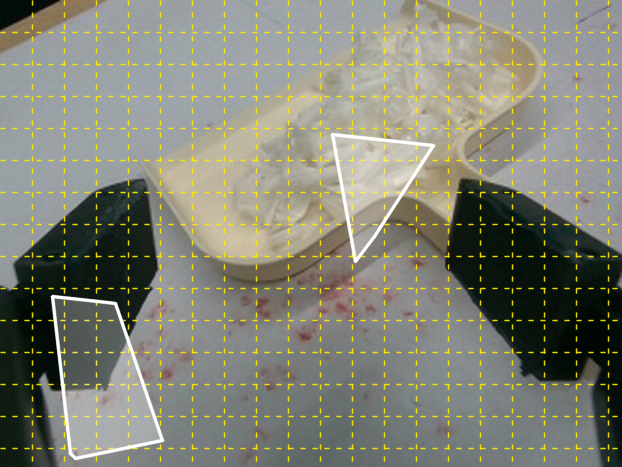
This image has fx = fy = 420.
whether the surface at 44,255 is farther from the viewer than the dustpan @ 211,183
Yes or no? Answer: no
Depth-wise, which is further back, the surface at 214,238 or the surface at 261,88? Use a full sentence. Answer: Checking the surface at 214,238 against the surface at 261,88, the farther from the camera turns out to be the surface at 261,88.
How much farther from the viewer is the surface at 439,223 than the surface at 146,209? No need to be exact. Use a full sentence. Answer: From the viewpoint, the surface at 439,223 is farther than the surface at 146,209 by approximately 55 mm.
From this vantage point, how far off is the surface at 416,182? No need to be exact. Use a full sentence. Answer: The camera sees the surface at 416,182 at a depth of 177 mm.
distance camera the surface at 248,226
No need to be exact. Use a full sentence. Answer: Relative to the camera, the surface at 248,226 sits at a depth of 182 mm.
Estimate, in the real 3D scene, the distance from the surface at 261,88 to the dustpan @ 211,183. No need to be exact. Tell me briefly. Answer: Straight-line distance, the surface at 261,88 to the dustpan @ 211,183: 72 mm.
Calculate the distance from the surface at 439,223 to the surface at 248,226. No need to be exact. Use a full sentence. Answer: The Euclidean distance from the surface at 439,223 to the surface at 248,226 measures 79 mm.
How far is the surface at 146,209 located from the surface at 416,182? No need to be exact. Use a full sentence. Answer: The straight-line distance between the surface at 146,209 and the surface at 416,182 is 115 mm.
